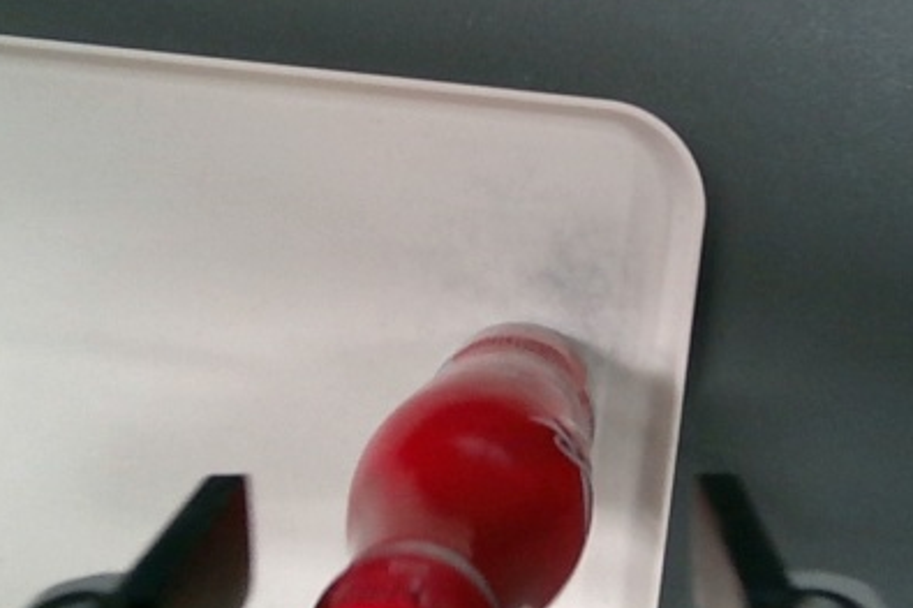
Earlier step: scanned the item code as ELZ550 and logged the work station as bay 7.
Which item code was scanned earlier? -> The item code scanned earlier was ELZ550.
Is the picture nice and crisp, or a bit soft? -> A bit soft and grainy.
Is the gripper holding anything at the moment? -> Nothing yet; its fingers are open.
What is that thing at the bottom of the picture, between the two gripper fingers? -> It is a bottle with a red label and a red cap.
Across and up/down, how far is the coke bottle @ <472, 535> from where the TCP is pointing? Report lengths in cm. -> 0.2 centimetres right / 0.5 centimetres down
